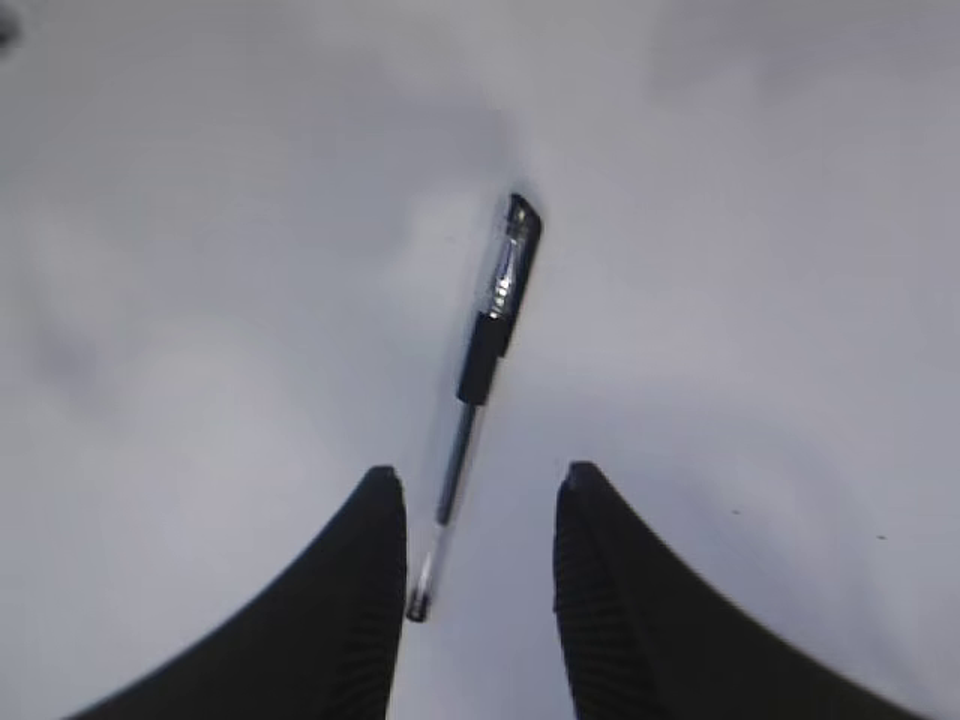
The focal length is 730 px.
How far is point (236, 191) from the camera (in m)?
0.23
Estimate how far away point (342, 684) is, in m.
0.07
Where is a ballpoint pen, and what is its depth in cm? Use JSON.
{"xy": [498, 311], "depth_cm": 23.2}
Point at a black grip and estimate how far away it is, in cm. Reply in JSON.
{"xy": [488, 338], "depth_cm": 23.4}
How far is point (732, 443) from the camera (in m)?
0.25
